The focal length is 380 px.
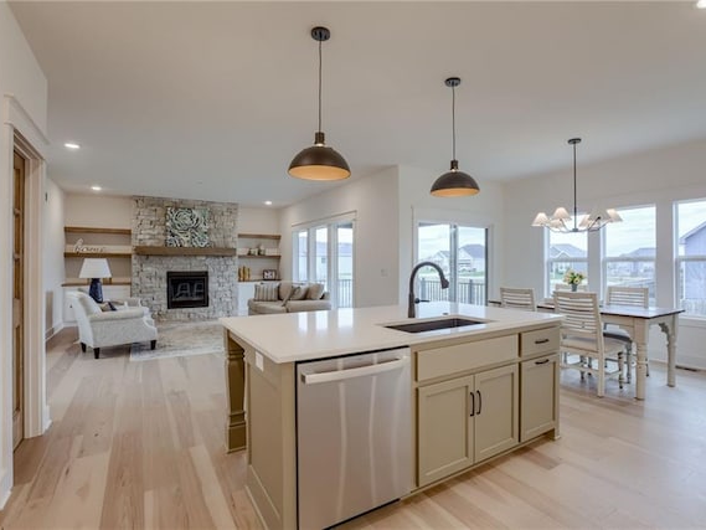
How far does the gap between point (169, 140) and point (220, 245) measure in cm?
467

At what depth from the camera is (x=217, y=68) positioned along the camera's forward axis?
2.81 metres

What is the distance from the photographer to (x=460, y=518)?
1.85 metres

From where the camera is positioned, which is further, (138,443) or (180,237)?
(180,237)

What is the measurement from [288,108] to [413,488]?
10.2ft

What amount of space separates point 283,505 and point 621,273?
5337mm

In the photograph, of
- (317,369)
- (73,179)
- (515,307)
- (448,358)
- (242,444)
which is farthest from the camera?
(73,179)

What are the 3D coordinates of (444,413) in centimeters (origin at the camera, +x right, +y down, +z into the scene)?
(51, 81, 206)

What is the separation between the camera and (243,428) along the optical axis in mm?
2586

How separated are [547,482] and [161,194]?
8.06 metres

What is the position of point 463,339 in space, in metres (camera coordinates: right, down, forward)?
(0.62, 0.42, 2.11)

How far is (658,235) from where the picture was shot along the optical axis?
4.64m

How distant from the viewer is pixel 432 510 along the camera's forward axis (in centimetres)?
191

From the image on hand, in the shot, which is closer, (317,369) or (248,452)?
(317,369)

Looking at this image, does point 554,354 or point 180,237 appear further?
point 180,237

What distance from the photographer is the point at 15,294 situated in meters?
2.73

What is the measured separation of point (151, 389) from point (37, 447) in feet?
3.86

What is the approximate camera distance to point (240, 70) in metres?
2.81

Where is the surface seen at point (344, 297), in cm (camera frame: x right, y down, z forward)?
(-15, 63, 745)

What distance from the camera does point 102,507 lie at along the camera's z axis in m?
2.01

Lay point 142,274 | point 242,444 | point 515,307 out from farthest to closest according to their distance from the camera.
point 142,274, point 515,307, point 242,444

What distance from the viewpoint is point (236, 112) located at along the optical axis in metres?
3.61

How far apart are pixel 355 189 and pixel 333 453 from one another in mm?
5198
